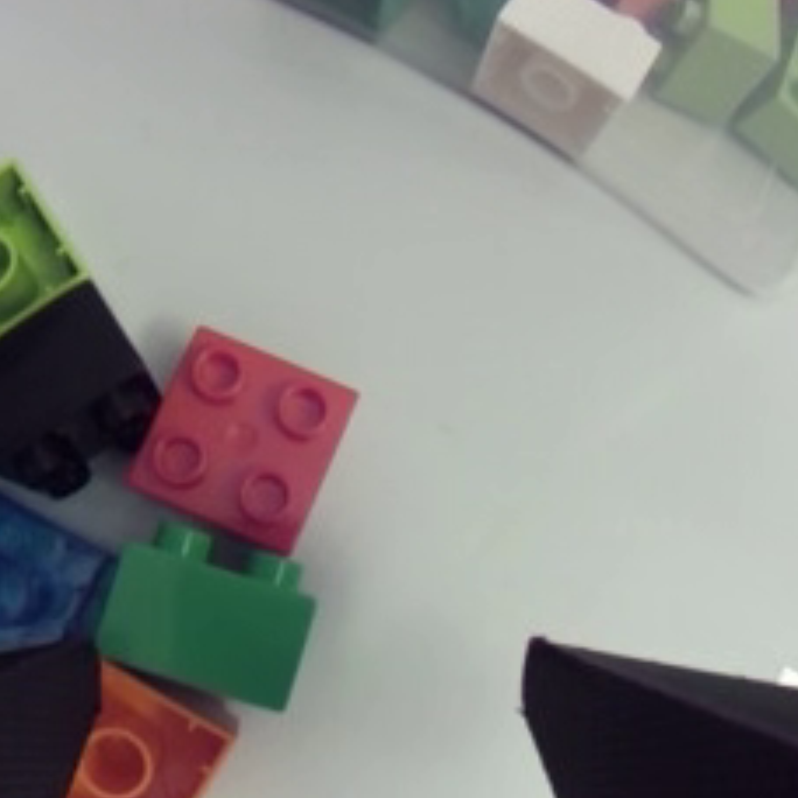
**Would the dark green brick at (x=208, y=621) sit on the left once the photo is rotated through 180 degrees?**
no

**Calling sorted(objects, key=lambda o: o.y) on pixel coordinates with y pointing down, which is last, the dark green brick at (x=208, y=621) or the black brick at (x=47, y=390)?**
the dark green brick

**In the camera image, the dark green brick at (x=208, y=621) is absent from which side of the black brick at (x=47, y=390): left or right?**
left

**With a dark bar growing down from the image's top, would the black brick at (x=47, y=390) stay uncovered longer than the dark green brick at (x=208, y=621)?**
no

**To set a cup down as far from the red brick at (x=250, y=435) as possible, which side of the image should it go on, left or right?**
right

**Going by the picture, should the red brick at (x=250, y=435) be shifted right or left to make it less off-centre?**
right

